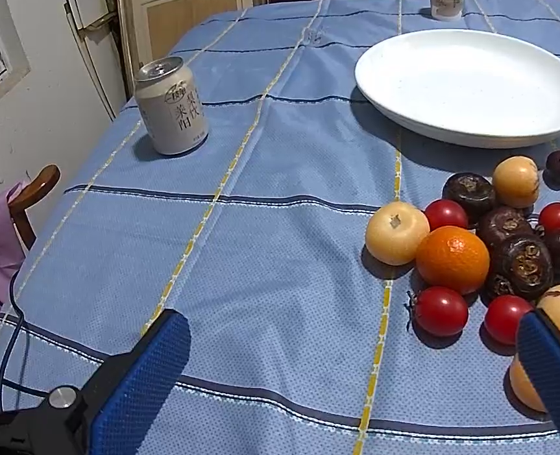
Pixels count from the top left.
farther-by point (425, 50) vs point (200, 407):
22.6 centimetres.
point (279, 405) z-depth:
21.0 centimetres.
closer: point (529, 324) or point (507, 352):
Point (529, 324).
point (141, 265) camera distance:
31.2 centimetres.
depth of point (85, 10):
130.6 centimetres.
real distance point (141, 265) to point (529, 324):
28.5 centimetres.
